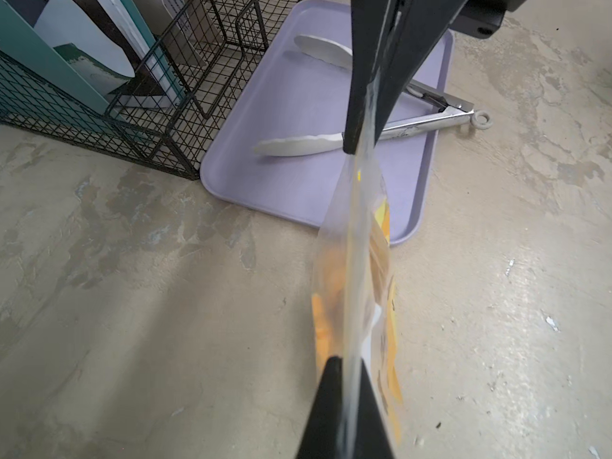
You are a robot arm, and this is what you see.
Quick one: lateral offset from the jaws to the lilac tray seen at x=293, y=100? Left: 6.6 centimetres.
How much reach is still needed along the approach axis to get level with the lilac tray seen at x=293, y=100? 31.1 centimetres.
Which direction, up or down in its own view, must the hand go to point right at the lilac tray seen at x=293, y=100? Up.
